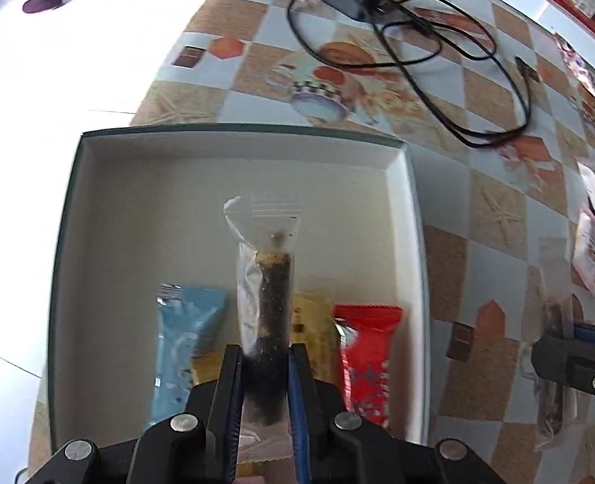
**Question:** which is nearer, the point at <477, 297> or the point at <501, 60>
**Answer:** The point at <477, 297>, by the look of it.

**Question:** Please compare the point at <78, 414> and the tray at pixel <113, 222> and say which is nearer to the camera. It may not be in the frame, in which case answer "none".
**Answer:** Should be the point at <78, 414>.

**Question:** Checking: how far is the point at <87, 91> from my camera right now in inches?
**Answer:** Maybe 32.5 in.

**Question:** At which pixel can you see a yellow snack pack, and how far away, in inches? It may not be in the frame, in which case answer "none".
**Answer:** <310, 330>, 7.1 in

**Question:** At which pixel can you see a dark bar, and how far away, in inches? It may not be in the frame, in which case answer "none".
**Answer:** <266, 313>, 4.5 in

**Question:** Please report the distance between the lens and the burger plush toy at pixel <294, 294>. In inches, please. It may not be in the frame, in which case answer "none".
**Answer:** none

